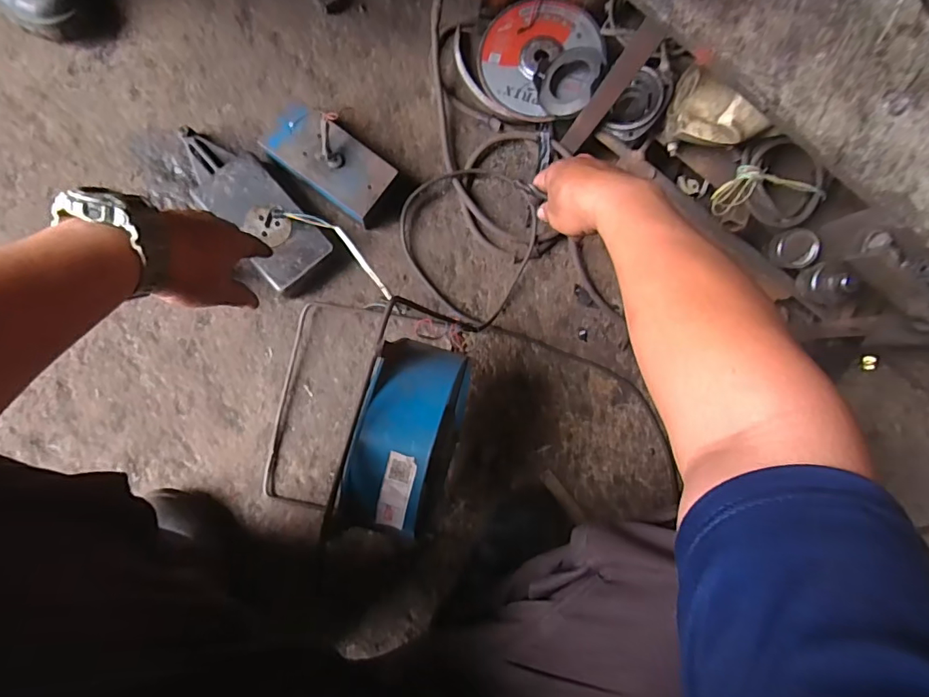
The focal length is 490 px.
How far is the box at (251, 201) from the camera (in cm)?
64.7
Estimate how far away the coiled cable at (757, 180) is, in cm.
62.9
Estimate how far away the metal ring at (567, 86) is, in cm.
65.3
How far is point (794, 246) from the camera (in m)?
0.631
